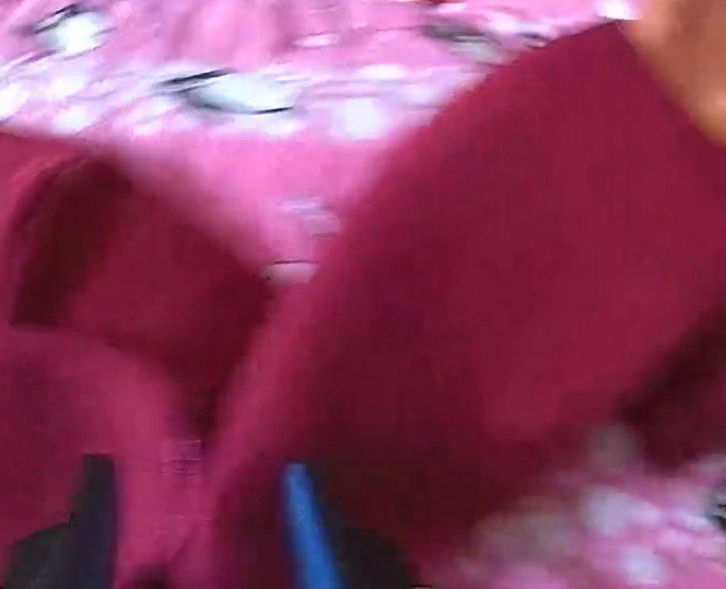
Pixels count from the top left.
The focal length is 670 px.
please estimate depth for the point at 482,252 -> 161 mm
please estimate depth for the point at 145,249 -> 185 mm
please estimate depth for the point at 12,0 -> 302 mm
please estimate depth for the point at 105,3 -> 299 mm
please estimate depth for the point at 504,581 -> 183 mm
please estimate depth for the point at 679,235 -> 159 mm
What's the depth of the point at 549,115 in this frame? -> 169 mm
Using depth, how far is the point at 549,115 from the point at 105,3? -> 239 mm
